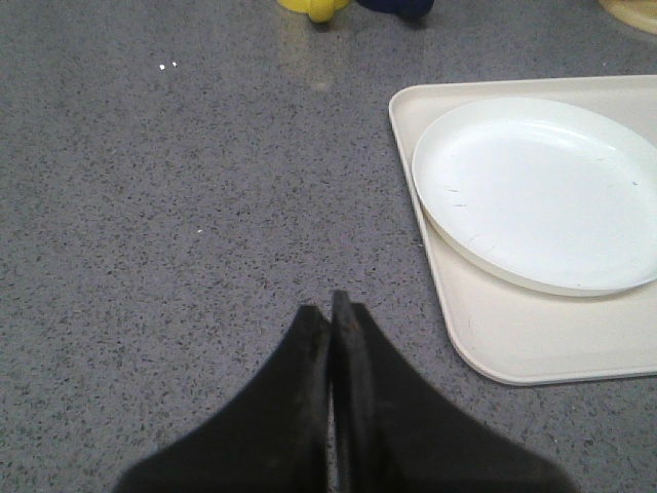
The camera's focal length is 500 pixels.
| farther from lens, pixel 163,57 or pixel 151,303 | pixel 163,57 |
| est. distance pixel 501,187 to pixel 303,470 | 33.3 cm |
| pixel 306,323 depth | 10.9 cm |
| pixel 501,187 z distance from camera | 36.4 cm |
